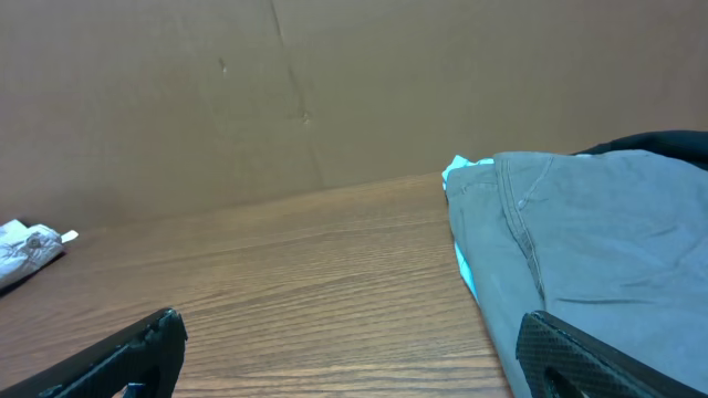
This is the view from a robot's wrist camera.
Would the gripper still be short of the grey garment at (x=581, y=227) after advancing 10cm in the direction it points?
Yes
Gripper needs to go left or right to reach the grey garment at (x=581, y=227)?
Right
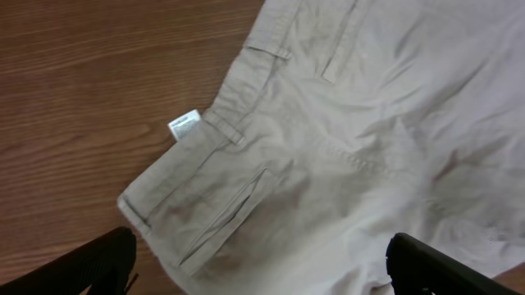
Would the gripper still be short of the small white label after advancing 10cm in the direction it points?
Yes
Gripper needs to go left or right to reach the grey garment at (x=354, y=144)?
Right
